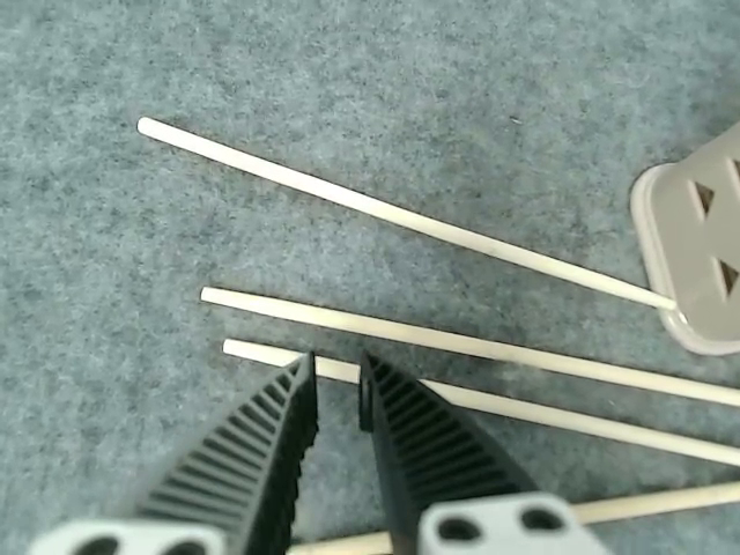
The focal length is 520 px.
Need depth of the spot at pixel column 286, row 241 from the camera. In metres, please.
0.164 metres, roughly.

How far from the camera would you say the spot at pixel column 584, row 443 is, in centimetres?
15.7 centimetres.

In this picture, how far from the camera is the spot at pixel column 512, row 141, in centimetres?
The depth is 17.8 centimetres.

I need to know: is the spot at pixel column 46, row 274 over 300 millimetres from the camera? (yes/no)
no

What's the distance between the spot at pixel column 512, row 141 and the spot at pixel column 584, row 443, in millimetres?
Roughly 100 millimetres in a straight line.

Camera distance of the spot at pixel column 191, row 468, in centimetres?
About 8.7 centimetres.

